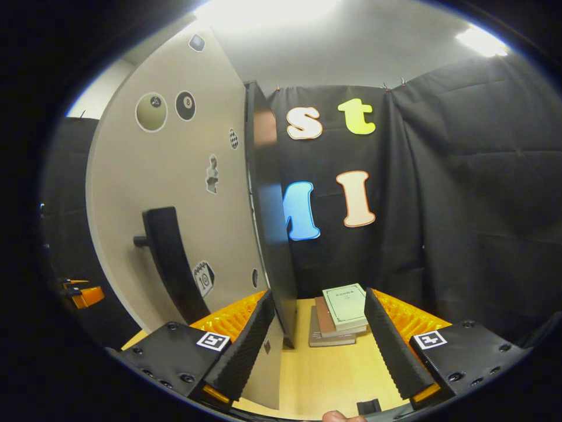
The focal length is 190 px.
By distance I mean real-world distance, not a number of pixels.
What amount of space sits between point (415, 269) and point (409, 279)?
0.222ft

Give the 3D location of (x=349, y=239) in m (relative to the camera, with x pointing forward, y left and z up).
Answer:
(0.792, -0.309, -0.147)

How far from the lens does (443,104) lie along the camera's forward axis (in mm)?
444

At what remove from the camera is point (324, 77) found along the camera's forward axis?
0.851m

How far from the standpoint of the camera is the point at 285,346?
0.485m

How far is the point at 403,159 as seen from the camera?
2.318 ft

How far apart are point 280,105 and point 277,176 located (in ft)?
1.721

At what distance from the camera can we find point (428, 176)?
601 mm

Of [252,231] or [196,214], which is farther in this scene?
[252,231]

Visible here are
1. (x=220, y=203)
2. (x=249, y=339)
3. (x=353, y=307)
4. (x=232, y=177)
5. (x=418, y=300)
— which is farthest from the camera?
(x=418, y=300)

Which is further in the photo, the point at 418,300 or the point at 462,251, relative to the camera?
the point at 418,300

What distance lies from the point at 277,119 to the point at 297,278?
0.866m

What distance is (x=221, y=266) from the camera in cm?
23.3

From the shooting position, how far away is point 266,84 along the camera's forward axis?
35.44 inches

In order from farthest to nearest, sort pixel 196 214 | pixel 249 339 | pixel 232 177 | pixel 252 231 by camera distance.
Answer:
pixel 252 231, pixel 232 177, pixel 196 214, pixel 249 339

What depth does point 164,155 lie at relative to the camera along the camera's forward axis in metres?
0.148

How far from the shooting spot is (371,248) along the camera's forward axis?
30.64 inches

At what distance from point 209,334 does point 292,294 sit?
61.1 centimetres

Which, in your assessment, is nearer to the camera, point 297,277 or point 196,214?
point 196,214

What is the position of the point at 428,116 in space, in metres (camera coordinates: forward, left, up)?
(0.544, -0.638, 0.513)

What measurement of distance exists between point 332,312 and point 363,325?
0.393 ft

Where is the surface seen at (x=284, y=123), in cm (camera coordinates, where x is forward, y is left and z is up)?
(82.2, 0.3, 48.4)
